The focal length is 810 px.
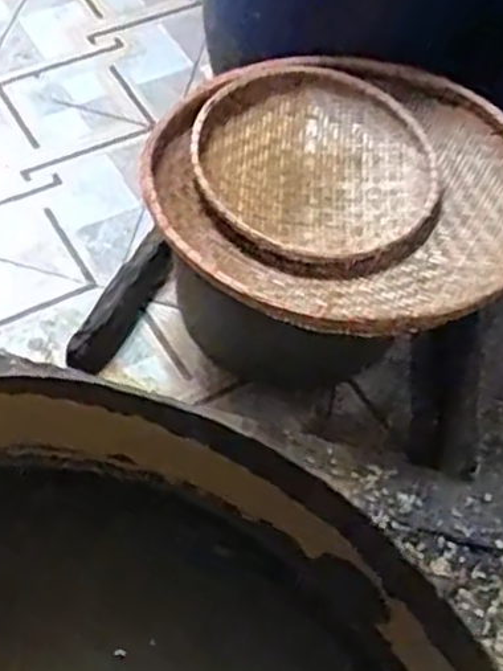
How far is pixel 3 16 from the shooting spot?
1639 mm

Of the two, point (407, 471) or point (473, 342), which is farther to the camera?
point (473, 342)

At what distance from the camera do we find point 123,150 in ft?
5.11

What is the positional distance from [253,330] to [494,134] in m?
0.50

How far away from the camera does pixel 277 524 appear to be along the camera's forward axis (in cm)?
51.2

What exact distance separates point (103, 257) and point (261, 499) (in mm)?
1015

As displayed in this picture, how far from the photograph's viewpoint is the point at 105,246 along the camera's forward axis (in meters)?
1.46

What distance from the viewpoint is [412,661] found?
48.7 cm

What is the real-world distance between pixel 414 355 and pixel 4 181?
80.5 cm

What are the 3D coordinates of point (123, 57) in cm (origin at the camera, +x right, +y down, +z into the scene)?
(-27.3, -59.2, 170.8)

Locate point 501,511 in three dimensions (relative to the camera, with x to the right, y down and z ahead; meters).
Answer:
(0.333, 0.236, 1.108)

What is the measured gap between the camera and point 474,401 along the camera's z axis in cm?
122.1

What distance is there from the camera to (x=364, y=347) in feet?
4.47

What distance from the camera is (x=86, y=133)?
1.57m

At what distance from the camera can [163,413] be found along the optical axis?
459 mm

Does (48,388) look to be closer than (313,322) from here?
Yes

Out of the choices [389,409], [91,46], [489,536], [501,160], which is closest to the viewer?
[489,536]

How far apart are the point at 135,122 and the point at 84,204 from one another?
23.6 cm

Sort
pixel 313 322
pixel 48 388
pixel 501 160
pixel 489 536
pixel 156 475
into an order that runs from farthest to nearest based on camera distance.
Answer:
pixel 501 160, pixel 489 536, pixel 313 322, pixel 156 475, pixel 48 388

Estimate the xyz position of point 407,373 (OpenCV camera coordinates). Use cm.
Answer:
(25.3, 6.3, 134.6)

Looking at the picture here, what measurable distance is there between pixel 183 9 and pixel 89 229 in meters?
0.62

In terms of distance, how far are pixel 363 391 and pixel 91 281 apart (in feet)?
1.67

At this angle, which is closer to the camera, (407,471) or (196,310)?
(407,471)
